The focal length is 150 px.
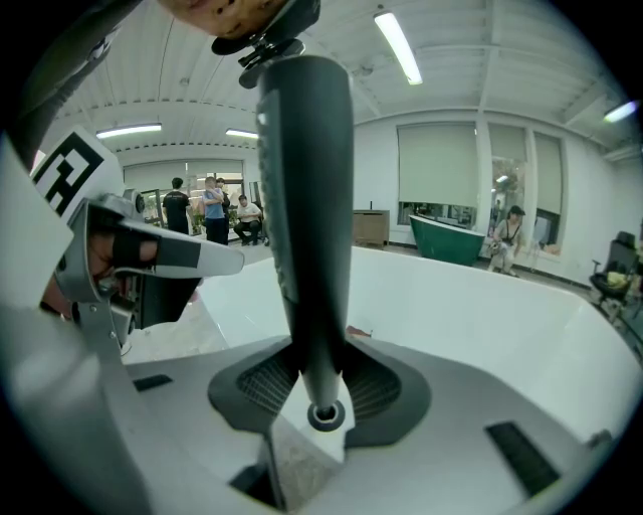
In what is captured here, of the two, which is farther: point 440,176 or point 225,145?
point 225,145

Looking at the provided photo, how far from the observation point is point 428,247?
6.780ft

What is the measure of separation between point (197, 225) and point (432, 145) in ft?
18.98

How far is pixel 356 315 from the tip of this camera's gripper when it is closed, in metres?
0.74

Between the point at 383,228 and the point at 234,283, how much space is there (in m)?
2.52

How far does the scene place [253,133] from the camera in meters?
2.34

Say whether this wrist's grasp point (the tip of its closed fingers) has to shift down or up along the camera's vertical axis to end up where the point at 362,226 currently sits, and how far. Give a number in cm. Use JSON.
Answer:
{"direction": "up", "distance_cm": 65.9}

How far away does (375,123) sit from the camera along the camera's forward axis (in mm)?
2385

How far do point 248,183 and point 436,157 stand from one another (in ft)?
15.71

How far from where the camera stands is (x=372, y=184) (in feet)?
9.48

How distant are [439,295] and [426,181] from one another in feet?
9.13

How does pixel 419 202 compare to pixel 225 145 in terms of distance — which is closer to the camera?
pixel 419 202

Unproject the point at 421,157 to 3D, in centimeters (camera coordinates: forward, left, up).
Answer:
(220.1, -182.5, 189.4)

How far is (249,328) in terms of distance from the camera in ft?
1.26

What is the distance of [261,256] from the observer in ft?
8.45

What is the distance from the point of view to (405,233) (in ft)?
9.23

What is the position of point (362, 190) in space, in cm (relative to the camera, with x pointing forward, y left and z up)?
(305.1, -84.5, 148.9)

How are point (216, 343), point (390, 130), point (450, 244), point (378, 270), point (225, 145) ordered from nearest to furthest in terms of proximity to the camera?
point (378, 270) < point (216, 343) < point (450, 244) < point (390, 130) < point (225, 145)

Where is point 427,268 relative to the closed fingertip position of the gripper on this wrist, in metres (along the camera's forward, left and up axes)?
(0.448, -0.440, 0.017)

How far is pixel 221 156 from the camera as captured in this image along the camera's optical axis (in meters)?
3.27

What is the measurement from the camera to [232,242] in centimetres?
378.1

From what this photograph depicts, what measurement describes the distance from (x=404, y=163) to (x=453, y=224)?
1478mm

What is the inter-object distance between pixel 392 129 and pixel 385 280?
3.28m

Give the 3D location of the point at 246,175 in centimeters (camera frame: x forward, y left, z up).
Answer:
(390.4, 228.5, 251.0)

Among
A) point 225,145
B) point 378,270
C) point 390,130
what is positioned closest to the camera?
point 378,270

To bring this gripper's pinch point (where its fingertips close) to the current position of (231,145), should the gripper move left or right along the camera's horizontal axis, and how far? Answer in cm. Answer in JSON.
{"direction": "left", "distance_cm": 256.8}
